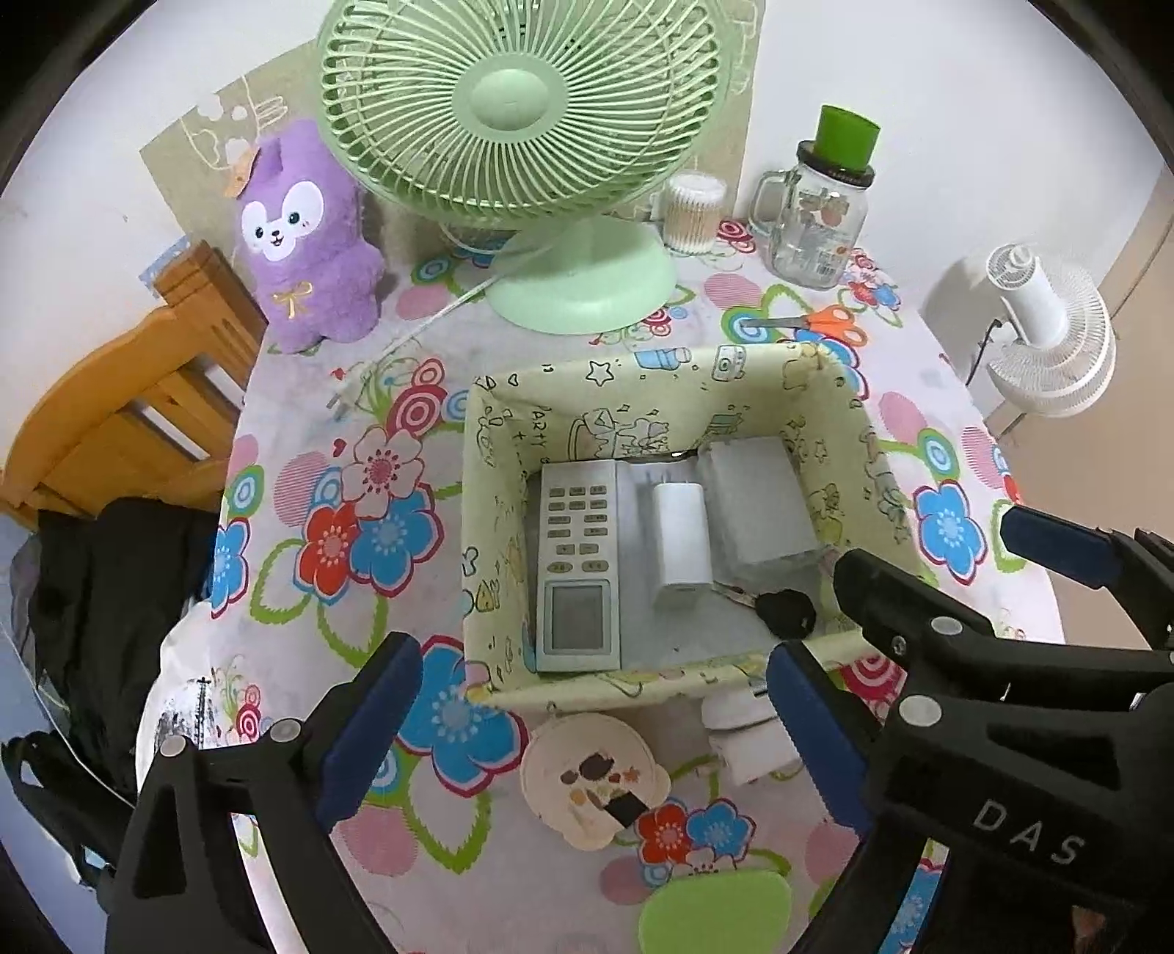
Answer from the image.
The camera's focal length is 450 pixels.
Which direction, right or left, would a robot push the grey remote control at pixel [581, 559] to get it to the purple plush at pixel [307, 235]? Left.
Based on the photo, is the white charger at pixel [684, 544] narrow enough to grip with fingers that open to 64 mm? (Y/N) Y.
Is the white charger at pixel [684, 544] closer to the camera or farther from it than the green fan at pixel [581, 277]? Closer.
